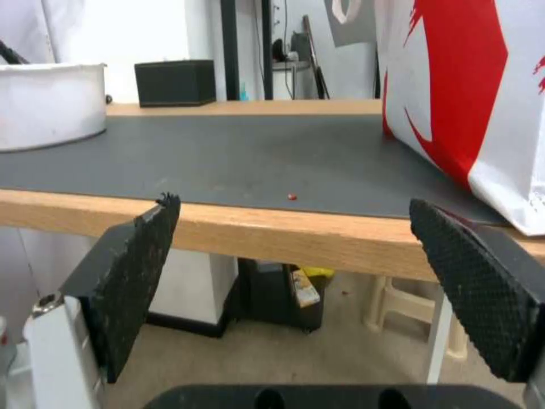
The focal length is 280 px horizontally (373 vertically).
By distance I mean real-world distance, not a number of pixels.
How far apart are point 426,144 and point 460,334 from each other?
3.673 ft

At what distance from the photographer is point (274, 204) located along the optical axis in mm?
248

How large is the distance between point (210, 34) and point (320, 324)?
97.9 cm

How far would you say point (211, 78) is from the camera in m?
0.850

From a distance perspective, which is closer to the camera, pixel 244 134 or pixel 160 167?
pixel 160 167

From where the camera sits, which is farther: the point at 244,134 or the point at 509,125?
the point at 244,134

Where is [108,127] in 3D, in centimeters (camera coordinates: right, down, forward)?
(-36.2, -12.4, 59.8)

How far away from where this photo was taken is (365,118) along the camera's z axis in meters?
0.532

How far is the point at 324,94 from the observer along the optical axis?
2.958 m

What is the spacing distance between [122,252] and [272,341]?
118.7cm

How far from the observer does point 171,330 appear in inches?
49.31

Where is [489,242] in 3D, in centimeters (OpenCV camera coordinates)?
(6.8, 0.9, 8.7)

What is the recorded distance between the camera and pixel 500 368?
0.076 meters

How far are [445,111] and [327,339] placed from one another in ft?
3.602

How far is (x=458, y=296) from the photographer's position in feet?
0.310

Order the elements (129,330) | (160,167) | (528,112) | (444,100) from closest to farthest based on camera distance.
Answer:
(129,330), (528,112), (444,100), (160,167)

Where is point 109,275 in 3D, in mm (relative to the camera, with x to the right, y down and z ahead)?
(-45, 15, 75)

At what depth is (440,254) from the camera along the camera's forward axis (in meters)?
0.105

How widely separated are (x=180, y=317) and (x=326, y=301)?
693 millimetres

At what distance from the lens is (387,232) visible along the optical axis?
0.207 meters

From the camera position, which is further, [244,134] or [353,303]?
[353,303]

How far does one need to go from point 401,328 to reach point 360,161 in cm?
112.7

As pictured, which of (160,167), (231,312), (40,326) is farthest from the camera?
(231,312)
